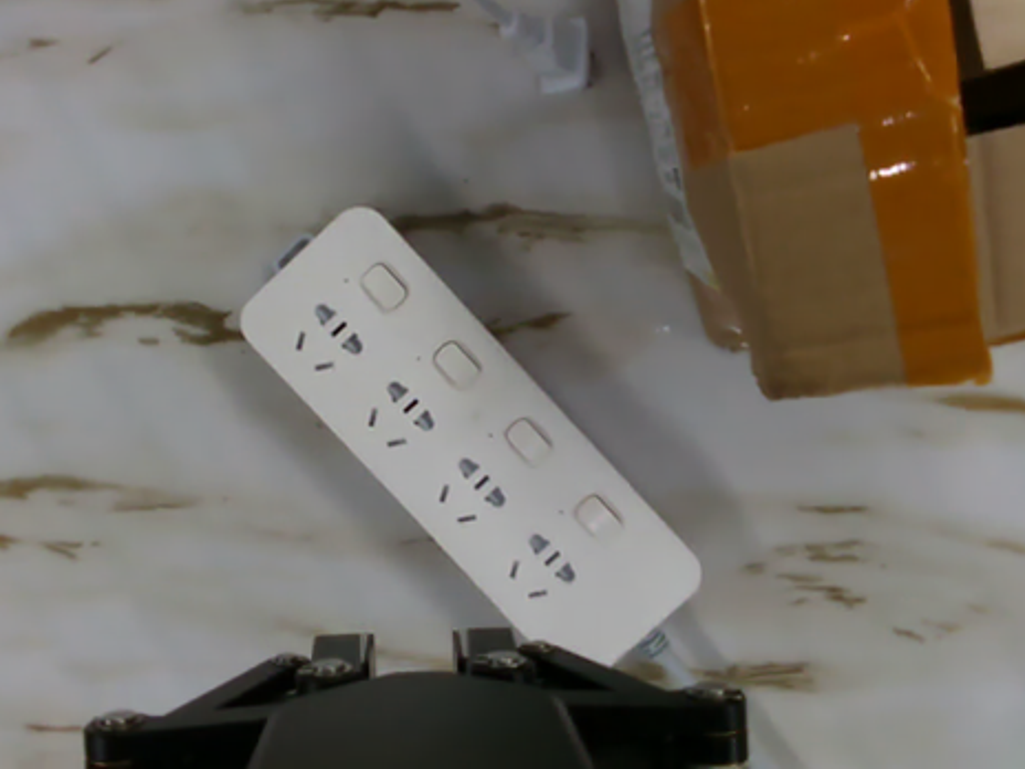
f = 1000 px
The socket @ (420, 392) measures 7.1 cm across.
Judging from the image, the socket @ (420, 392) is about 20.9 cm long.
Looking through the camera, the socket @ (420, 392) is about 39.8 cm away.
